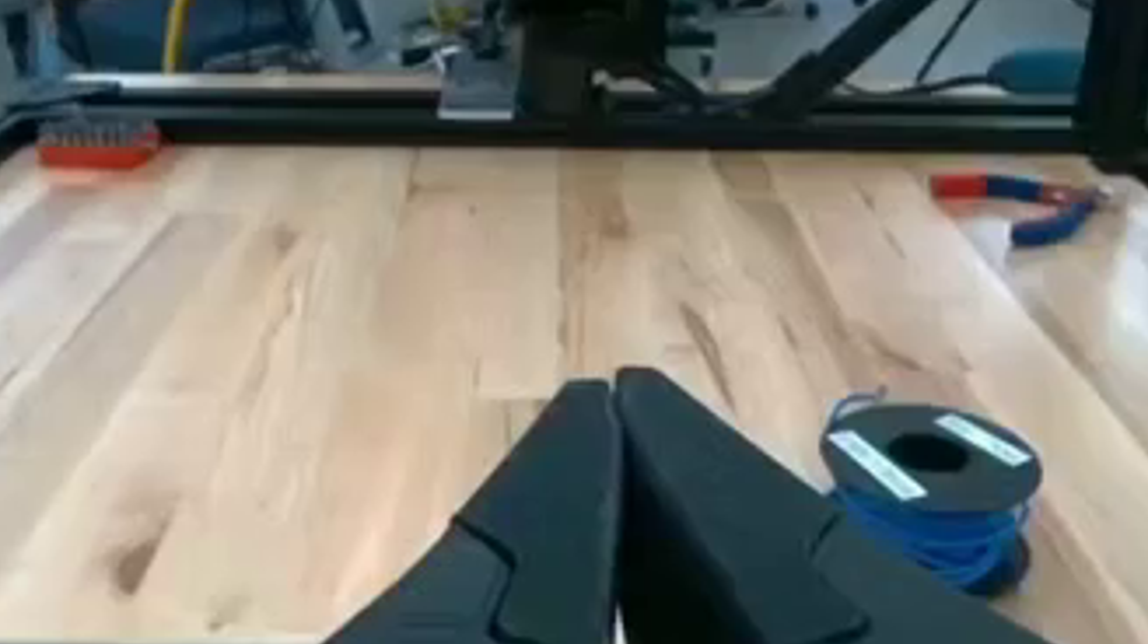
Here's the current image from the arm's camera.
check: width of the small dark spool near (974,484) < 0.1 m? (Y/N) Y
distance camera the small dark spool near (974,484)
In meters, please. Number only. 0.35
